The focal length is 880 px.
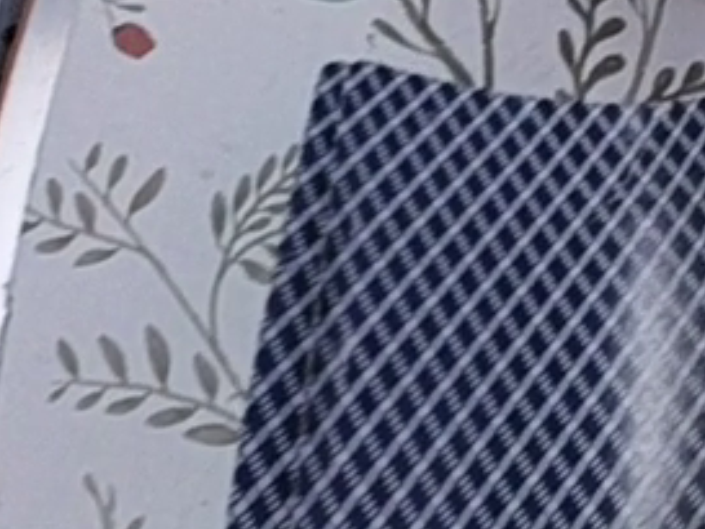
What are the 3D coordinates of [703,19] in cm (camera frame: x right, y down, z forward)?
(5.9, -4.3, 13.9)

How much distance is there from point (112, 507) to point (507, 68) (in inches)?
3.50

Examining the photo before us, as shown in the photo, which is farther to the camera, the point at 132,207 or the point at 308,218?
the point at 132,207

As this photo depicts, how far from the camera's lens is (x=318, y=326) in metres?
0.094

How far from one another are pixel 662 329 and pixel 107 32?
0.103 metres

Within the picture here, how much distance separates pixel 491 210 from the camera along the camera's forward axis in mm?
96

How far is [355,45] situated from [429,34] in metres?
0.012

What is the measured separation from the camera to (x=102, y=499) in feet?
0.384

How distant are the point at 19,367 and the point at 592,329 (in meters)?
0.083

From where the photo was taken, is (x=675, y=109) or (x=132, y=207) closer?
(x=675, y=109)

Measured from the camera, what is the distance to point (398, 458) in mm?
87

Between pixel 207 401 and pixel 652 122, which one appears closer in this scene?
pixel 652 122

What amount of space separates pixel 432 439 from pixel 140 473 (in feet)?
0.164

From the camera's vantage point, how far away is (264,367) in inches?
3.68

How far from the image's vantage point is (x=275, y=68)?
0.454 ft

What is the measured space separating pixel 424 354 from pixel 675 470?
2.8 cm

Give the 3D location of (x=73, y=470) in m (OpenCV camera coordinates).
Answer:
(-0.040, 0.028, 0.118)

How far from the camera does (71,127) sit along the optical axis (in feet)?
0.448

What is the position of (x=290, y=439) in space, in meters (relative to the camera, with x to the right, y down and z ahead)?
(-0.007, 0.018, 0.090)

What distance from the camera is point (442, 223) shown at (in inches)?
3.77

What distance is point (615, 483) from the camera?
0.082 meters
